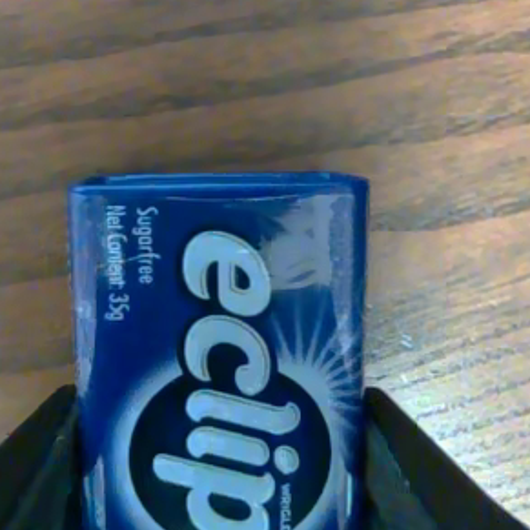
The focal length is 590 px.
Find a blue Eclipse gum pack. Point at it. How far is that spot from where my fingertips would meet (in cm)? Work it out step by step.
Where the fingertips would meet: at (211, 419), depth ≈ 9.5 cm
Blue Eclipse gum pack: at (219, 257), depth ≈ 7.5 cm
Ahead = object depth − fingertip depth = 7.5 − 9.5 = -2.0 cm
Right of the fingertips ≈ 0.1 cm
Down from the fingertips ≈ -2.8 cm
Straight-line distance = √(ahead² + right² + down²) = √((-2.0)² + 0.1² + (-2.8)²) = 3.4 cm
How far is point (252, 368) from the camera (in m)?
0.076
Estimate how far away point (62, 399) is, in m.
0.087
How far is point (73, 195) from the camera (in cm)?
7.6
